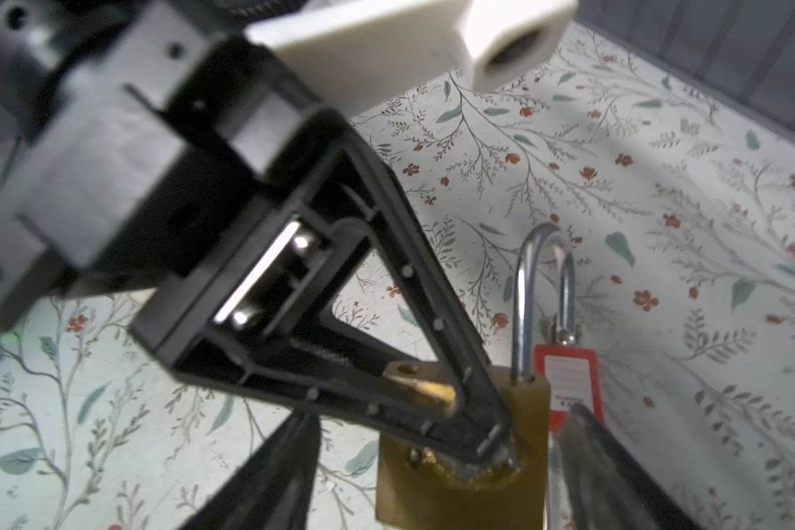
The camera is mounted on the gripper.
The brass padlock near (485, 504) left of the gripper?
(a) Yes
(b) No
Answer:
b
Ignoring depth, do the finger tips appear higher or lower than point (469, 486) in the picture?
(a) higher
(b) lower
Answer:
a
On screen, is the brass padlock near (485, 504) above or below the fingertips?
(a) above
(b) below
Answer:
b
